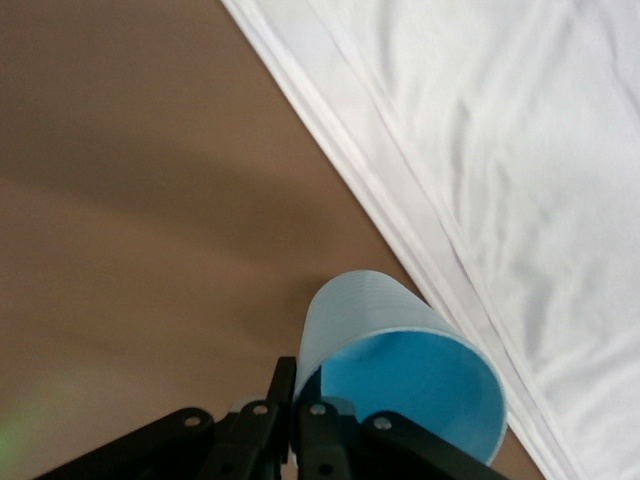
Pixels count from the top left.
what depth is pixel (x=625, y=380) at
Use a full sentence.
The range from the camera to pixel (x=625, y=380) is 0.363 meters.

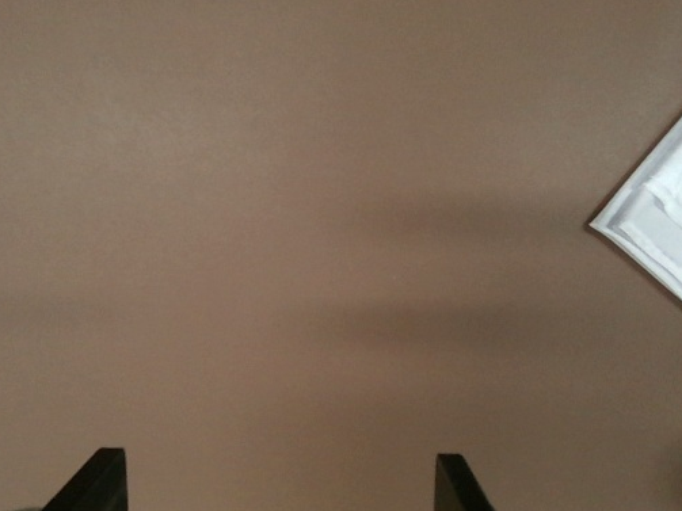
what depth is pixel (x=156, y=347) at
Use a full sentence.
The range from the camera to pixel (x=156, y=347) is 0.488 meters.

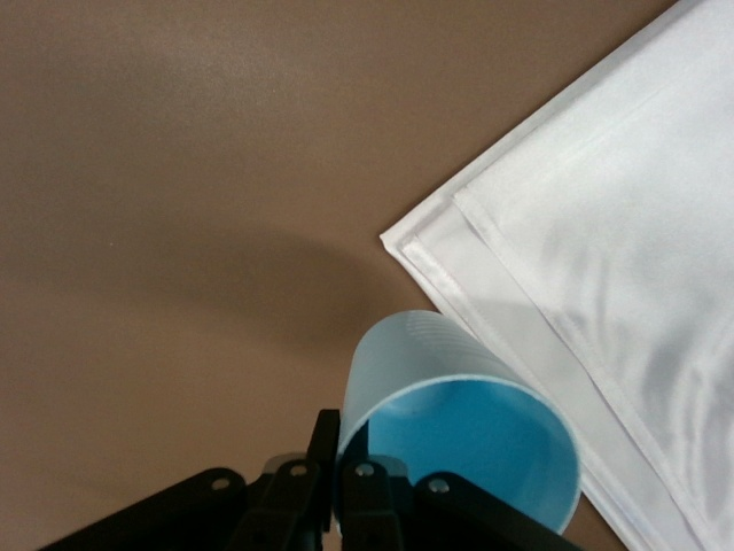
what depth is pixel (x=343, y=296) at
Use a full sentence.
The range from the camera to pixel (x=343, y=296) is 0.267 meters.

